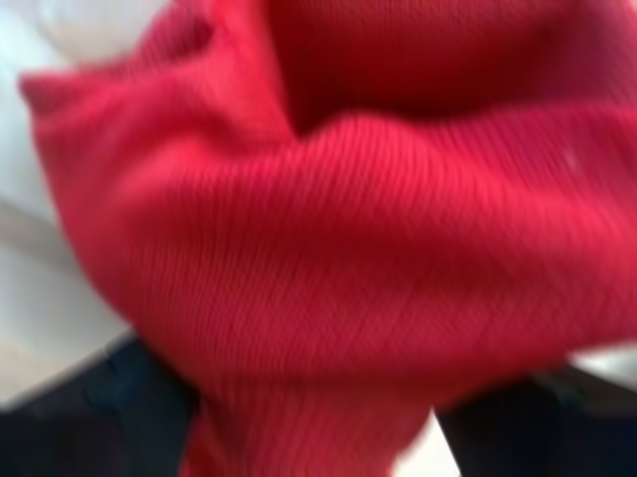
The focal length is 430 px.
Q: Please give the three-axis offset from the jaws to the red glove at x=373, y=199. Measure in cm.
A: Should be 0.3 cm right, 4.1 cm up and 4.1 cm back.
